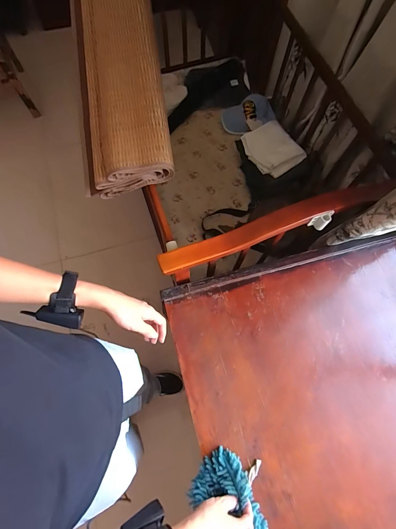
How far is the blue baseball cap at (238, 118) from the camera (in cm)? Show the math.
Opposite edges: (222, 125), (270, 103)
Real size ≈ 24.3 cm
Size in pixels = √((270 - 222)² + (125 - 103)²) = 53 px
Focal length ≈ 280 px
Distance from the camera = focal length · real size / size in pixels = 280 · 24.3 / 53 = 128.4 cm
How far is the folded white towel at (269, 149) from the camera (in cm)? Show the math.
Opposite edges: (251, 130), (288, 170)
Real size ≈ 21.6 cm
Size in pixels = √((288 - 251)² + (170 - 130)²) = 54 px
Distance from the camera = focal length · real size / size in pixels = 280 · 21.6 / 54 = 112.0 cm
